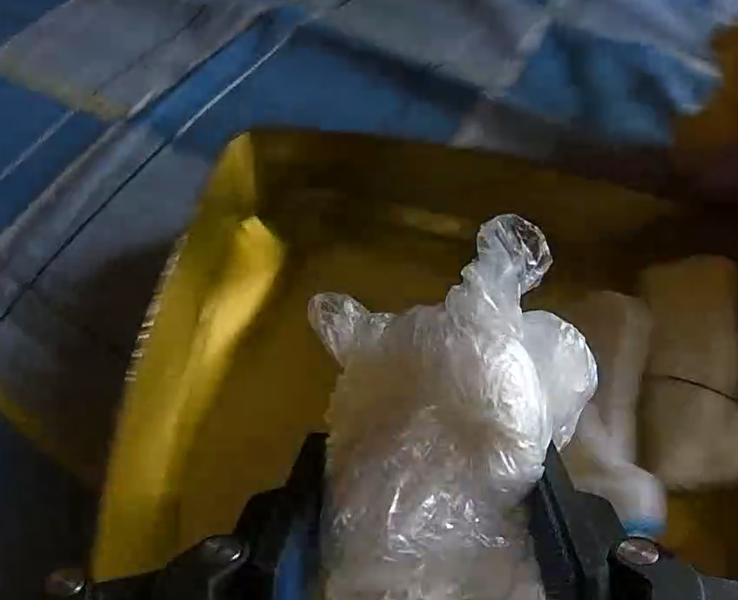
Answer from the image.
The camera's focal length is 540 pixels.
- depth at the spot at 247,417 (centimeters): 19.1
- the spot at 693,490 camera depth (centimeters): 18.7
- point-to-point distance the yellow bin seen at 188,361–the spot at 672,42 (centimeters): 45.8
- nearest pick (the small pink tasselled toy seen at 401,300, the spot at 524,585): Not in frame.
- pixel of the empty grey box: Not in frame.
